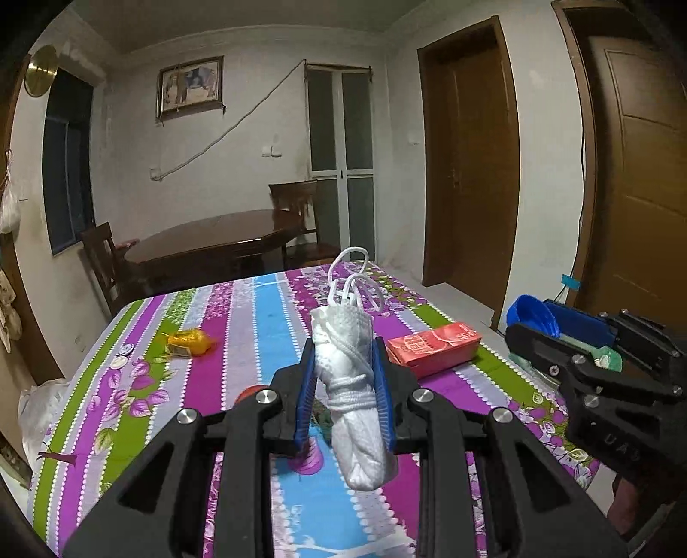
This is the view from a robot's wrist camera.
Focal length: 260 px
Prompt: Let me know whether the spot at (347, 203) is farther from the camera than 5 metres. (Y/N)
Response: N

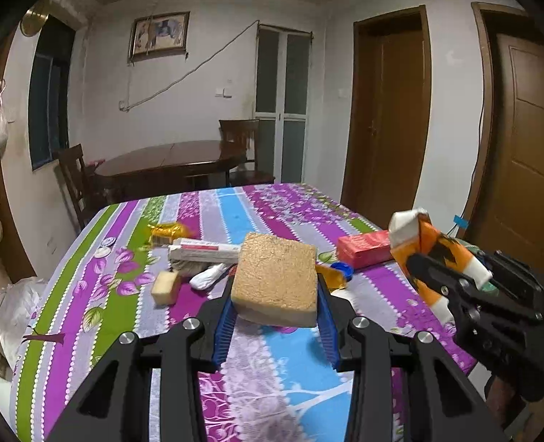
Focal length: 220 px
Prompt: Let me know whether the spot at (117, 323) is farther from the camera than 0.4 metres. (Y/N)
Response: N

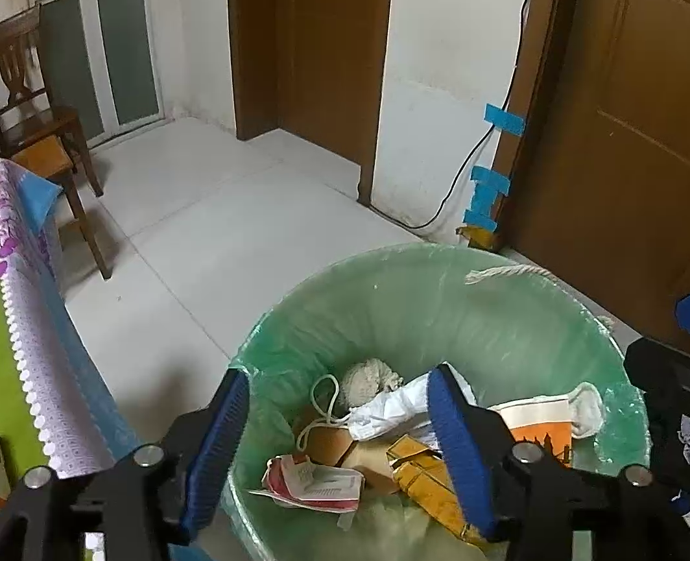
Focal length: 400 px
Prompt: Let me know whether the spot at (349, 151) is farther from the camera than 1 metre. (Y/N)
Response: Y

